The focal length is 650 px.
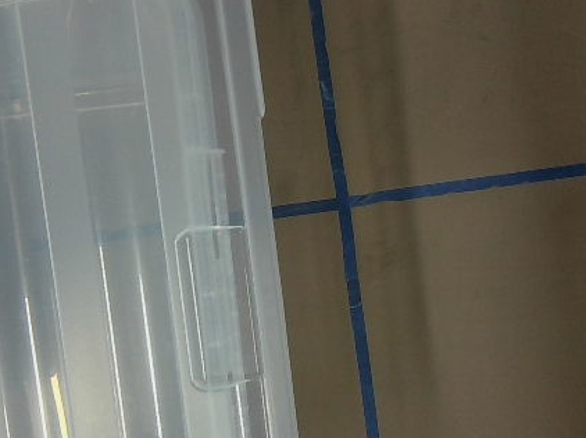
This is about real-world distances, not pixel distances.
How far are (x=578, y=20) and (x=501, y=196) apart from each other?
0.151m

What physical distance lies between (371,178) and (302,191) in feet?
0.186

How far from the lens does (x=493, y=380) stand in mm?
520

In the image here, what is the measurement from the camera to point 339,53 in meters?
0.519

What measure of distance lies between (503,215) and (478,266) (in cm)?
4.6

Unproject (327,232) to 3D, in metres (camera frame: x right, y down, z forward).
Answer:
(0.027, 0.011, 0.520)

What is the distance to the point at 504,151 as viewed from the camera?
51.9cm

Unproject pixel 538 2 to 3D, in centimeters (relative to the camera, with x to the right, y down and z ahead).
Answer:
(19.4, -17.2, 51.8)

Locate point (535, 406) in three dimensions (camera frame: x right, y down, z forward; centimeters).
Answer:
(19.8, 15.4, 52.0)

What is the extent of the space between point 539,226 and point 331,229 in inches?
6.61

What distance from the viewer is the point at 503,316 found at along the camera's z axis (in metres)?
0.519

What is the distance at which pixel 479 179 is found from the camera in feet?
1.704

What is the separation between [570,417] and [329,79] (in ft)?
1.108

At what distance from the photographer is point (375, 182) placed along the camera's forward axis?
0.520m

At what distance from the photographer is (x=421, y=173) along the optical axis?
20.45 inches

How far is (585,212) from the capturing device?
51.8 cm

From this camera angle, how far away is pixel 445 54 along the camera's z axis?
519 mm

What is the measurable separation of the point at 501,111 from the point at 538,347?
0.193 meters
